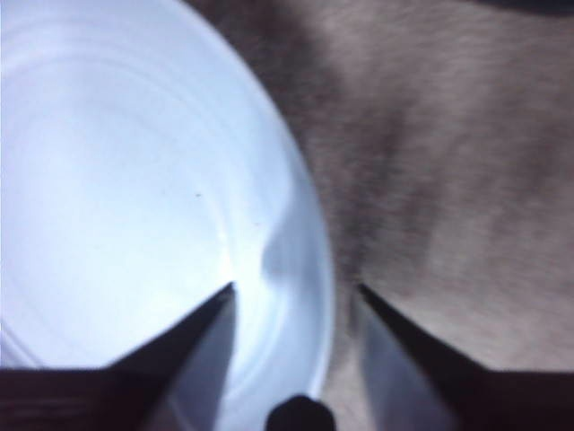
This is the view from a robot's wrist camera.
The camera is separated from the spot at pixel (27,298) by 18.6 centimeters.
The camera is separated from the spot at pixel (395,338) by 9.3 centimeters.
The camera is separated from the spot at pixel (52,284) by 17.9 centimeters.
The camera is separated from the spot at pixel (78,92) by 15.0 centimeters.
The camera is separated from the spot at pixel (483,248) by 12.3 centimeters.
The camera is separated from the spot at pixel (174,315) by 16.4 centimeters.
